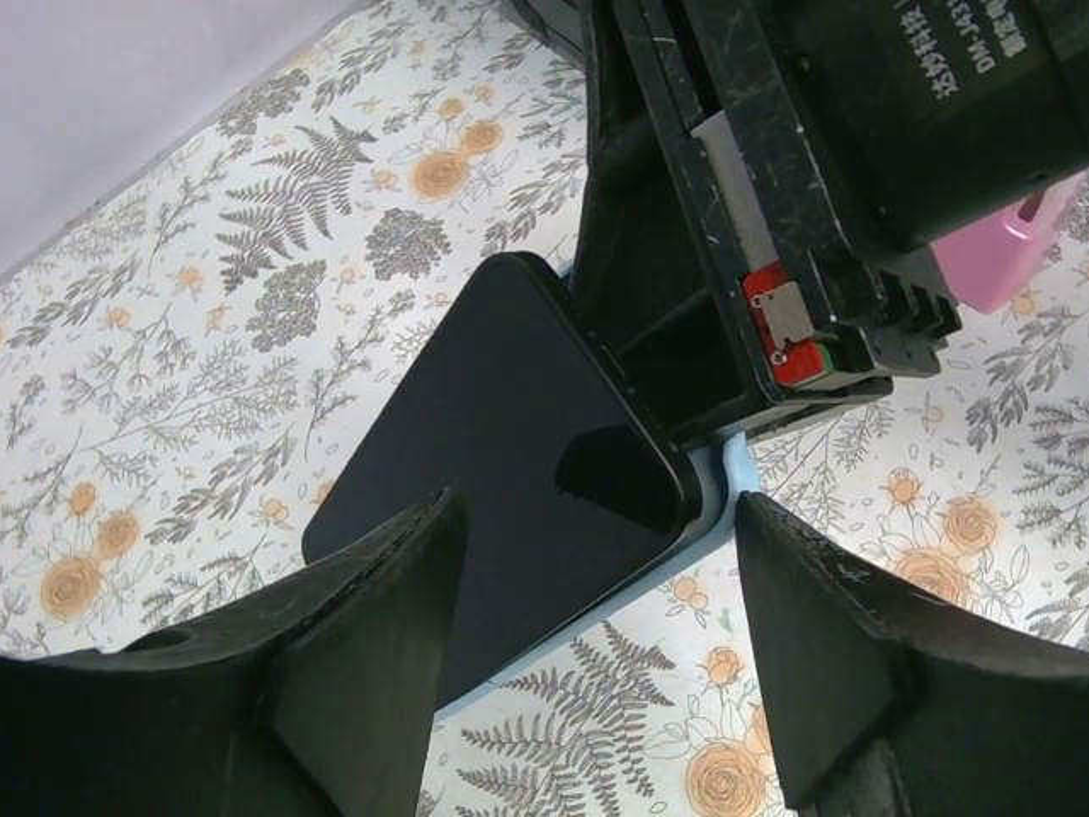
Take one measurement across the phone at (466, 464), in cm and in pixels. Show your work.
Actual size ≈ 6.9 cm
Edges: (403, 380), (578, 614)
Apparent size = √((578 - 403)² + (614 - 380)²) = 292 px
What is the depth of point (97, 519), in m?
0.463
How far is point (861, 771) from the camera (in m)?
0.075
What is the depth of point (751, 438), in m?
0.159
